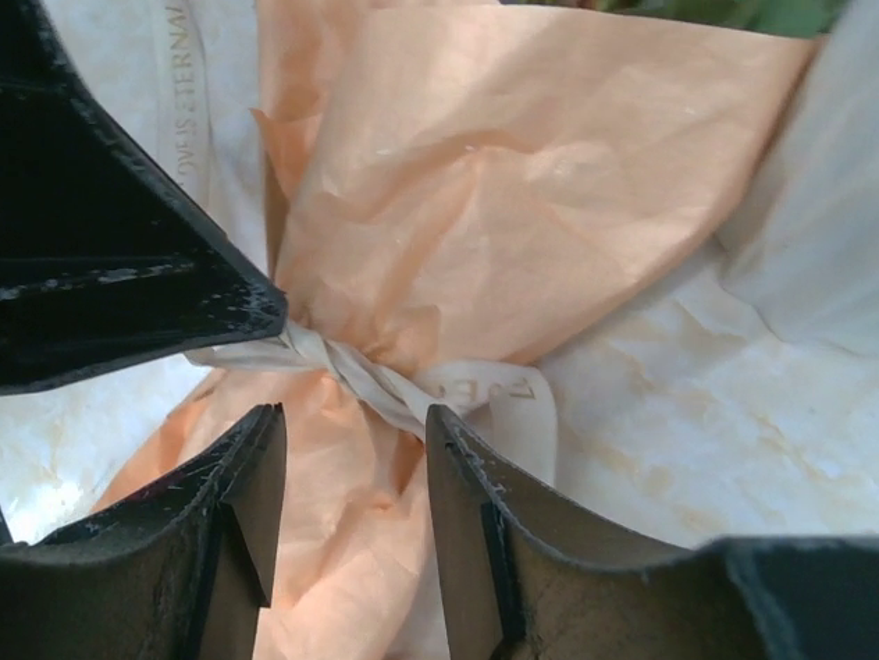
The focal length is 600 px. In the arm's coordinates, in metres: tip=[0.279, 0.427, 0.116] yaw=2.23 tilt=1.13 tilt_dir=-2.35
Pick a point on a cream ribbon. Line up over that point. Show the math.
Cream ribbon: at (468, 385)
Where the gripper would land: (392, 434)
Gap right in the picture ≈ 0.025 m
Gap up in the picture ≈ 0.014 m
Picture right, in the arm's axes = (cos(yaw), sin(yaw)) = (cos(2.23), sin(2.23)) = (-0.612, 0.790)
Picture up, in the arm's axes = (-sin(yaw), cos(yaw)) = (-0.790, -0.612)
Move = gap right × picture right + gap up × picture up = 0.025 × (-0.612, 0.790) + 0.014 × (-0.790, -0.612) = (-0.026, 0.011) m
New position = tip + move = (0.279, 0.427) + (-0.026, 0.011) = (0.253, 0.438) m
Distance to move = √((-0.026)² + 0.011²) = 0.028 m
Lined up before the move (within 0.02 m)? 0.028 ≥ 0.02, so no
